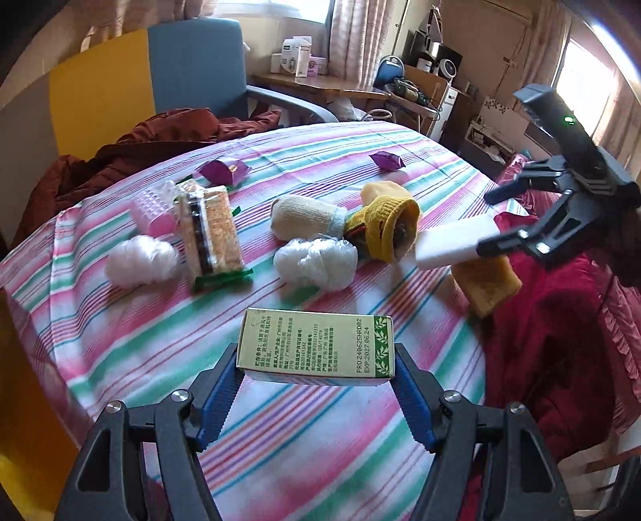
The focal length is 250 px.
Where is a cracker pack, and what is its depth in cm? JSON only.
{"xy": [212, 237], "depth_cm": 20.3}
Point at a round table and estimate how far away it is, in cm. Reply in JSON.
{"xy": [281, 421], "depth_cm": 14.5}
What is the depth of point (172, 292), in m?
0.190
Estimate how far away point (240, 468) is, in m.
0.119
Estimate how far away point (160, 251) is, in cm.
17.7
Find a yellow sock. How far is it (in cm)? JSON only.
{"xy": [391, 227], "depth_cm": 20.4}
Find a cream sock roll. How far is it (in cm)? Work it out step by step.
Location: (307, 219)
Edge pixels: (270, 218), (345, 218)
Span in pixels = 345 - 270 = 75 px
True span: about 7.1 cm
Depth = focal length * true span / span in pixels = 250 * 7.1 / 75 = 23.7 cm
